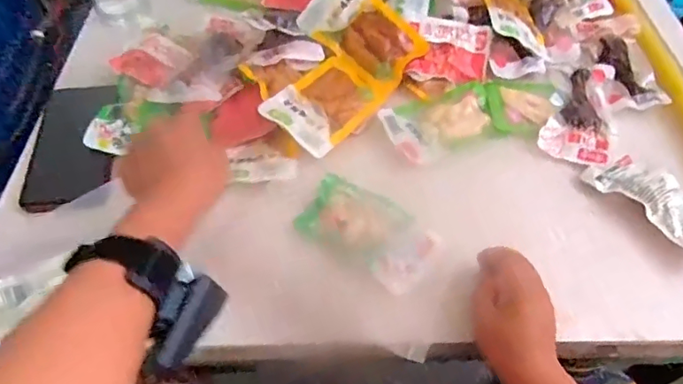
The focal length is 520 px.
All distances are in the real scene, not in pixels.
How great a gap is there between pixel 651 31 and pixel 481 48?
0.227m

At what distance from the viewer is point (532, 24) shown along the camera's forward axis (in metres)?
0.650

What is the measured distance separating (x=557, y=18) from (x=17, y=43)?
87.9cm

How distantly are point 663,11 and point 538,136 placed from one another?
34.5 cm

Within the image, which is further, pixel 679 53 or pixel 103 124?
pixel 679 53

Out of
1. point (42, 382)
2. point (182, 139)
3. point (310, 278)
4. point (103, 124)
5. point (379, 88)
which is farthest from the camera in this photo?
point (379, 88)

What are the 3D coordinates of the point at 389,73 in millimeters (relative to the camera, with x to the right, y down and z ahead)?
(56, -135, 598)

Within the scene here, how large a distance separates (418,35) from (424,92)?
0.212 feet

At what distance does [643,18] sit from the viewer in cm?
66.8

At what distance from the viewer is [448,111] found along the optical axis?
57.4 centimetres

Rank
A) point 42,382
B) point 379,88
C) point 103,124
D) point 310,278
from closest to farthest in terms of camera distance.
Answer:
point 42,382 → point 310,278 → point 103,124 → point 379,88

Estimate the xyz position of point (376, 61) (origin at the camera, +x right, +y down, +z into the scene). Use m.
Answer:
(0.041, -0.149, 0.601)

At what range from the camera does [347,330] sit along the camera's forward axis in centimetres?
44.7

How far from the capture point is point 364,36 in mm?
606

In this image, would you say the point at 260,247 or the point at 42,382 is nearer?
the point at 42,382

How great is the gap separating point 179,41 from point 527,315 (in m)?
0.481

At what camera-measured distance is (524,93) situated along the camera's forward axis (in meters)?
0.593

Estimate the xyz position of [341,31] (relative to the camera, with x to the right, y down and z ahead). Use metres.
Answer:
(0.001, -0.186, 0.612)

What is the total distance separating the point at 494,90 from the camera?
23.28 inches

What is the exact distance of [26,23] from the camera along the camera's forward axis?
930 millimetres

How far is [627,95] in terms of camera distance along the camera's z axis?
0.599 meters

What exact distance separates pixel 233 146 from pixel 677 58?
543 mm

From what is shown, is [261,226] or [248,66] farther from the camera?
[248,66]
